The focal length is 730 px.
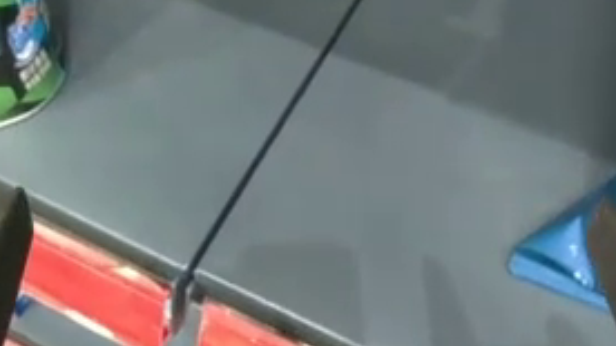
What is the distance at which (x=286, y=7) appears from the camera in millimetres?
343

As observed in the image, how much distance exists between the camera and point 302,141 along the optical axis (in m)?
0.305

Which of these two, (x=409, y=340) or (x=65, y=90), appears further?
(x=65, y=90)

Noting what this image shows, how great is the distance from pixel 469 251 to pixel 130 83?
159mm

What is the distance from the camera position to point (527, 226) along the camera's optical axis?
28.5 centimetres

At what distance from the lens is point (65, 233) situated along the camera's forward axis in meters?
0.286

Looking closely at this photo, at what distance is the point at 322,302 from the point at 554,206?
0.098 m

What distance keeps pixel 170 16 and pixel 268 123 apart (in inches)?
2.98

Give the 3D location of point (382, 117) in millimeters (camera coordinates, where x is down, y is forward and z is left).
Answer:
(-23, 312, -31)

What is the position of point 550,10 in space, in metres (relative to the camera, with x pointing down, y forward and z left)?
(-0.072, 0.343, -0.108)

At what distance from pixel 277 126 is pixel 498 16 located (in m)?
0.114

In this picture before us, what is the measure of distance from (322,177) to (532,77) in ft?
0.336

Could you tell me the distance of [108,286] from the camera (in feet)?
0.936

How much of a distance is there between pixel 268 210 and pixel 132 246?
54 millimetres

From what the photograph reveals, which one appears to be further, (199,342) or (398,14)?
(398,14)

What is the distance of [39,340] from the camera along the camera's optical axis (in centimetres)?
64.1

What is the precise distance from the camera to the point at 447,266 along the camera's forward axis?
0.906ft

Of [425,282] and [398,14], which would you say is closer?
[425,282]

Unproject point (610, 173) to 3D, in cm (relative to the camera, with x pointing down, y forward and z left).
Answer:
(0.1, 29.8, -11.9)

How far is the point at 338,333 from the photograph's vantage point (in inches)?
10.30

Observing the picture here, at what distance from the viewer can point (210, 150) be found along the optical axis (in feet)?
0.991
